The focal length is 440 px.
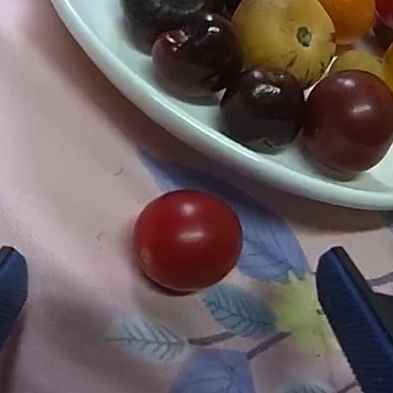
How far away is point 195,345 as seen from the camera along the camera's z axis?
0.426 ft

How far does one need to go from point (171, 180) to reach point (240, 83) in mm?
42

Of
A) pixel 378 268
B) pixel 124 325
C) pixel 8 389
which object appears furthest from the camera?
pixel 378 268

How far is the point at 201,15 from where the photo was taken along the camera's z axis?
153 millimetres

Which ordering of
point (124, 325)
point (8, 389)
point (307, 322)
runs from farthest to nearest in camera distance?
point (307, 322) → point (124, 325) → point (8, 389)

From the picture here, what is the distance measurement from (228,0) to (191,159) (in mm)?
82

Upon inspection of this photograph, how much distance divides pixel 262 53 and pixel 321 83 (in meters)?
0.03

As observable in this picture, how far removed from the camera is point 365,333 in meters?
0.09

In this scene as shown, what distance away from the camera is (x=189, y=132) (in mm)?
129

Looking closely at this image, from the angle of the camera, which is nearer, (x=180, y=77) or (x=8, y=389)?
(x=8, y=389)

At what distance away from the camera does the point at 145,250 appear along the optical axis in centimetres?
12.3

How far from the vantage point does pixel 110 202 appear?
0.14 m

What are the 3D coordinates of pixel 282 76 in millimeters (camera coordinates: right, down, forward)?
(32, -43, 153)

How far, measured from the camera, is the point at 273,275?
15.2 centimetres

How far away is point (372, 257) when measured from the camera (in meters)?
0.17

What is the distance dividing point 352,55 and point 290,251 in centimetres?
9.6

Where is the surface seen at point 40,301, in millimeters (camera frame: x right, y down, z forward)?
(-45, 31, 120)

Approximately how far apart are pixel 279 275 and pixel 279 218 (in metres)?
0.02

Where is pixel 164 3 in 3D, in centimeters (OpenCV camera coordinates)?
(-1.2, -7.5, 15.9)

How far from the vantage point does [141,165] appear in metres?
0.15

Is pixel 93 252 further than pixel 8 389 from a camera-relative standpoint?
Yes

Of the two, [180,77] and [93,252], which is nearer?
[93,252]

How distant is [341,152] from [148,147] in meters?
0.07
